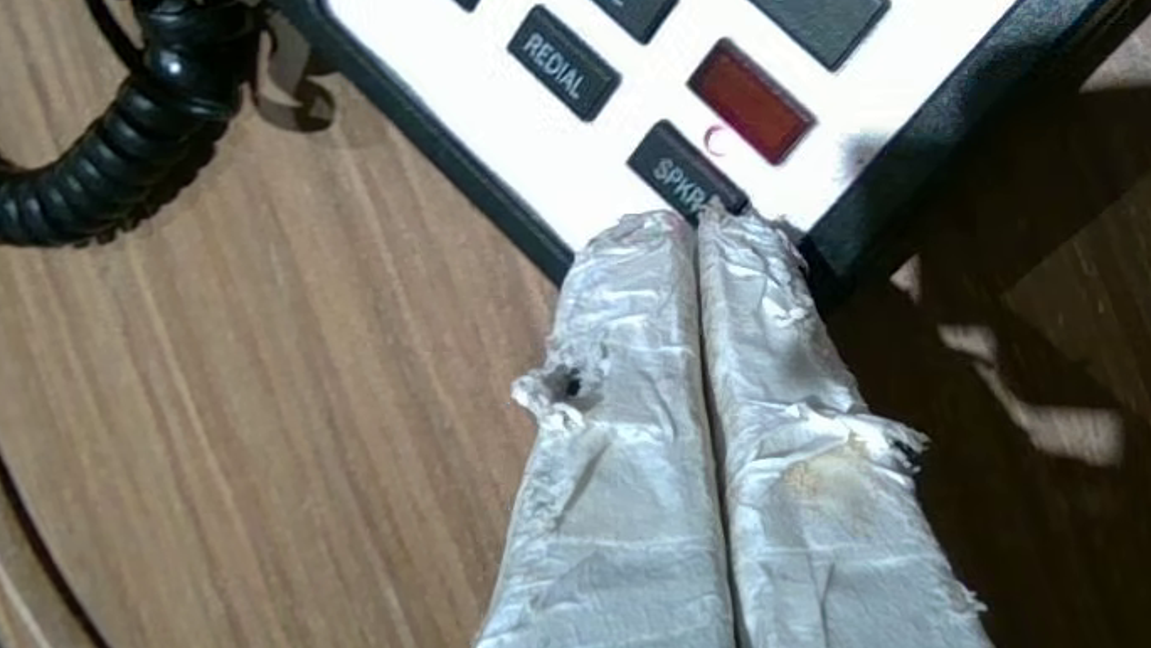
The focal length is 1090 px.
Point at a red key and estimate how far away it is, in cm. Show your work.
Location: (749, 103)
Edges: (705, 59), (797, 146)
Apparent size = sqrt((797 - 705)^2 + (146 - 59)^2) = 127 px
Real size: about 1.5 cm
Distance from the camera = focal length * real size / apparent size = 1090 * 1.5 / 127 = 12.9 cm
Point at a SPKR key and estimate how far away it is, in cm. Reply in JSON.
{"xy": [678, 174], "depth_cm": 13.7}
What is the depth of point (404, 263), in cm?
20.0
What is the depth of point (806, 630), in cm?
7.6
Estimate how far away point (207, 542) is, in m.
0.233
